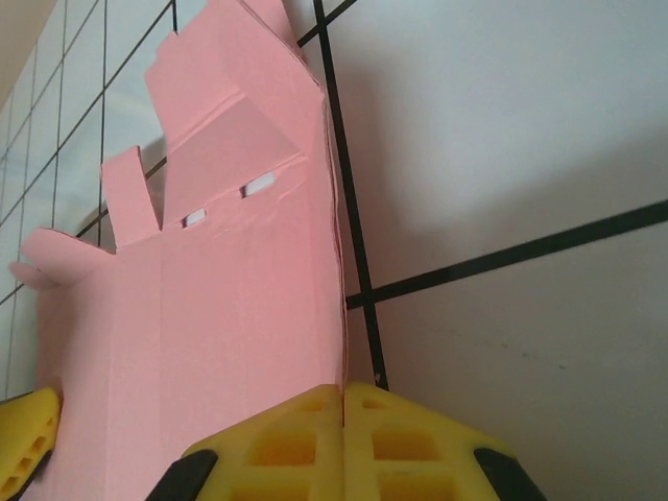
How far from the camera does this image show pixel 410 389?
106mm

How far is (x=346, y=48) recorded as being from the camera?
138mm

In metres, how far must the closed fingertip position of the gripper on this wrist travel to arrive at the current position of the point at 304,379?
0.041

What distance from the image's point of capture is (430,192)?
110mm

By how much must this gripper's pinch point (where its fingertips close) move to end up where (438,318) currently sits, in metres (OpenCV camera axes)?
(0.024, -0.018, 0.010)

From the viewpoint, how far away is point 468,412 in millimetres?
96

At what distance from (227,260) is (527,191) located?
11.4 centimetres

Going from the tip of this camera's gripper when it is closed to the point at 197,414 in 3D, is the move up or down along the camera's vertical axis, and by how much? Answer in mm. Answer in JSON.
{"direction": "down", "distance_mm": 30}

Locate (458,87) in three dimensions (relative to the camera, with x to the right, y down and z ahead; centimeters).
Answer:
(3.3, -4.4, 10.8)

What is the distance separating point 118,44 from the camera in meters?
0.289

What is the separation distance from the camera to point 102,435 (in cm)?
21.8

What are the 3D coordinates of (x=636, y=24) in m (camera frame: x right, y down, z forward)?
(0.062, -0.047, 0.084)

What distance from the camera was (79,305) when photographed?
0.870 ft

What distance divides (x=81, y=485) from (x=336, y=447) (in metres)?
0.234

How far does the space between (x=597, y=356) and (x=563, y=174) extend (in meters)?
0.038

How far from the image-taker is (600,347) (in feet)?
0.264

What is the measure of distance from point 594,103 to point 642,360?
53mm

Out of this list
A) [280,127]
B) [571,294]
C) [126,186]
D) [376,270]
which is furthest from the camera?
[126,186]

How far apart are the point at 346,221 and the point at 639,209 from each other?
0.074 meters

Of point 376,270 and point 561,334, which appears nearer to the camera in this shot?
point 561,334

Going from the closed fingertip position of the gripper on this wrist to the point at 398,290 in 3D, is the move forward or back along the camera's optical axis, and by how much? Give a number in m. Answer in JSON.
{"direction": "forward", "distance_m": 0.019}

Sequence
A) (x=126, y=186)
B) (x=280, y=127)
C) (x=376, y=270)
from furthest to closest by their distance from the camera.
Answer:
(x=126, y=186), (x=280, y=127), (x=376, y=270)

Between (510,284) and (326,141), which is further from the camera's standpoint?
(326,141)

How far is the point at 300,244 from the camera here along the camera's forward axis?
0.142m

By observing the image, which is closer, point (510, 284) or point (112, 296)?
point (510, 284)

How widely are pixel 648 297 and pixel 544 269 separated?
1.9 cm

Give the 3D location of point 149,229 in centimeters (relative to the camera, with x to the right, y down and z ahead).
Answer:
(-9.4, -1.3, 21.1)
